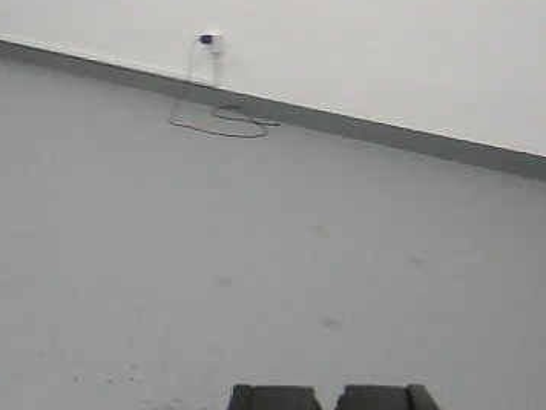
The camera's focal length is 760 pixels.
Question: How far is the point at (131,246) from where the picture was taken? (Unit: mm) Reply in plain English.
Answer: The distance from the camera to the point at (131,246) is 2199 millimetres.

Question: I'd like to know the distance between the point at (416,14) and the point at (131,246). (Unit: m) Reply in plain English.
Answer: Straight-line distance, the point at (416,14) to the point at (131,246): 1.55 metres.

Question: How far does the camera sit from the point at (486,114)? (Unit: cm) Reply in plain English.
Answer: Looking through the camera, the point at (486,114) is about 300 centimetres away.

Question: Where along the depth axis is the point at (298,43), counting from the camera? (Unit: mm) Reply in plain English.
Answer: The point at (298,43) has a depth from the camera of 3382 millimetres.

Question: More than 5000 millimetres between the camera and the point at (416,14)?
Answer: no

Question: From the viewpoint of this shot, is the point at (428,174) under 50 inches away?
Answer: no

